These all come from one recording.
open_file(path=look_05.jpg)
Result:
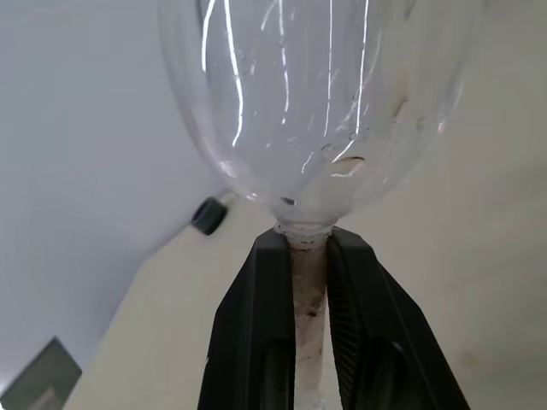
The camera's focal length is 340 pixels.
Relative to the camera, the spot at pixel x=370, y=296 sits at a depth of 6.6 centimeters.
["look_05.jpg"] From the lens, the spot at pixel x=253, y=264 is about 7.3 centimeters away.
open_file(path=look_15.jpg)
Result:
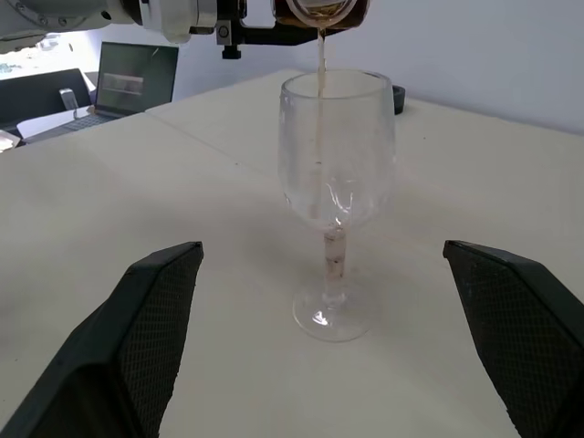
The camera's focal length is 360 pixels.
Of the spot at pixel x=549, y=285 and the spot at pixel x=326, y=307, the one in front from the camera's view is the spot at pixel x=549, y=285.
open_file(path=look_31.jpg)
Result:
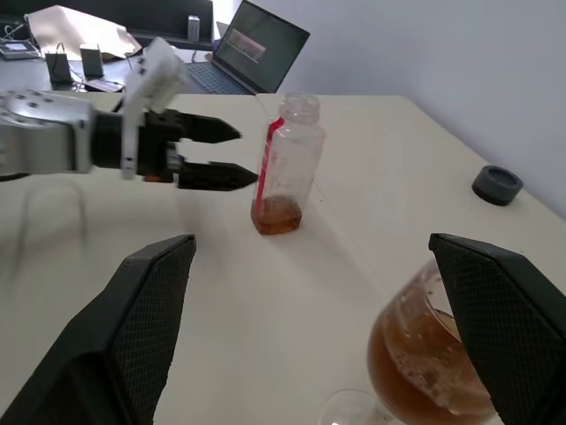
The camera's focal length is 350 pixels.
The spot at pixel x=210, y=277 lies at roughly 33.8 centimeters from the camera.
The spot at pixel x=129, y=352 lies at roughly 6.2 centimeters from the camera.
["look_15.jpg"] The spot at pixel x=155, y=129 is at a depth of 62.2 centimeters.
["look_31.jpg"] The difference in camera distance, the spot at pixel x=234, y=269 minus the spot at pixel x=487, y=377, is 27.6 centimeters.
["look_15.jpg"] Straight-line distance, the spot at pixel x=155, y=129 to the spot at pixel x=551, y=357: 64.9 centimeters.
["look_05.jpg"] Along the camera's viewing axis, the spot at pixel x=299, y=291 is 8.7 centimeters out.
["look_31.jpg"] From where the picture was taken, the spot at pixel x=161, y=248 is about 8.3 centimeters away.
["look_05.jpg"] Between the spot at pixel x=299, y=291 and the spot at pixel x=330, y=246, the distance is 1.5 centimeters.
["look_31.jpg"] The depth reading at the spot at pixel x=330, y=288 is 35.7 centimeters.
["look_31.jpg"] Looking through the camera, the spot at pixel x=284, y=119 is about 32.5 centimeters away.
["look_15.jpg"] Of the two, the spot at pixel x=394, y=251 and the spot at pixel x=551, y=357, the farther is the spot at pixel x=394, y=251.
